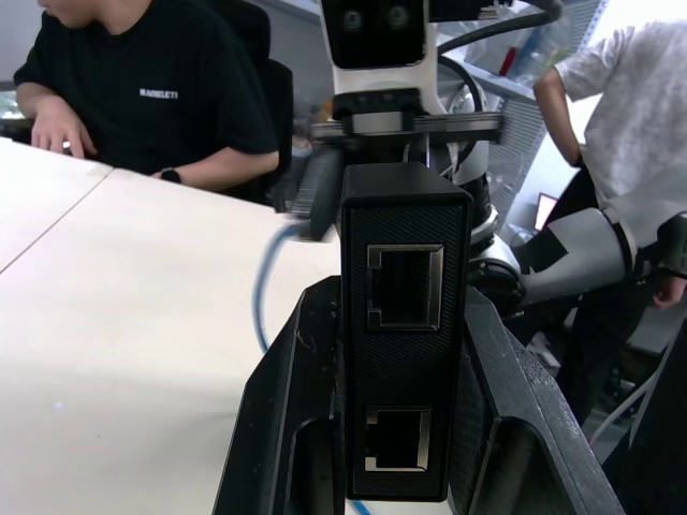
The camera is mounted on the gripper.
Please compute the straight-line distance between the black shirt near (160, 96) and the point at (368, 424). 0.933 m
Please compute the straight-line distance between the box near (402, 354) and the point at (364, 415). 0.014 m
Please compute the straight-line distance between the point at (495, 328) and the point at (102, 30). 1.029 m
